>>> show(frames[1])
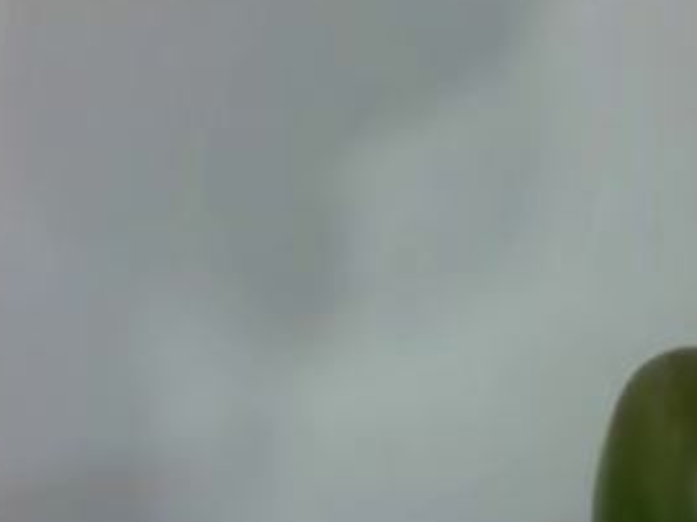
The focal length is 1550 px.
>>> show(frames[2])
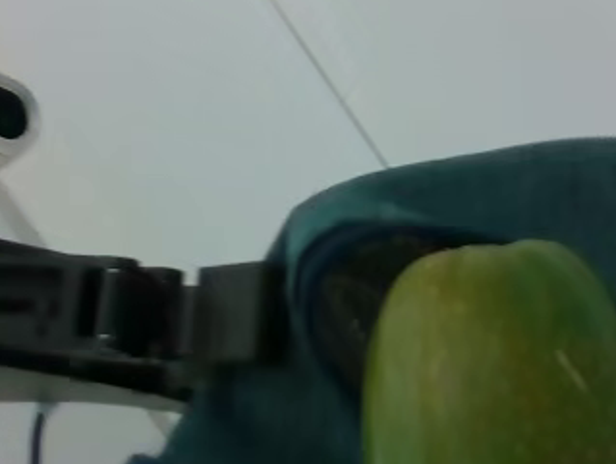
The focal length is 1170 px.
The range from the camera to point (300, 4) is 24 inches.
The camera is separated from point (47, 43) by 35 inches.
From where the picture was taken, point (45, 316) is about 8 inches away.
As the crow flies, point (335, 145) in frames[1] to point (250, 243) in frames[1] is 1 inch.
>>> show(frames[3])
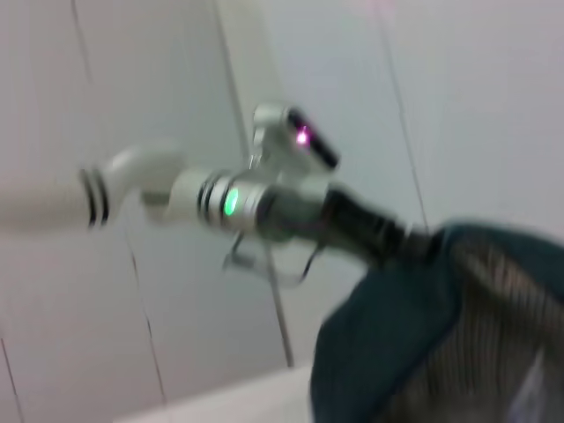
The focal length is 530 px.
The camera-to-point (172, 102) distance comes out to 58 inches.
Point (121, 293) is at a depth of 56 inches.
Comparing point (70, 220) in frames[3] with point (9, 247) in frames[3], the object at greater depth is point (9, 247) in frames[3].
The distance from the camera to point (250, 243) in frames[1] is 12 inches.
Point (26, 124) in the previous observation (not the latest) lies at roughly 15 inches from the camera.
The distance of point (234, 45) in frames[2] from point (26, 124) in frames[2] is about 13 inches.
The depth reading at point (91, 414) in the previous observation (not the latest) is 53 inches.
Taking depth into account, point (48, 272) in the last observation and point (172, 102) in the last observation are 22 inches apart.
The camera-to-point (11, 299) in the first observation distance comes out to 13 inches.
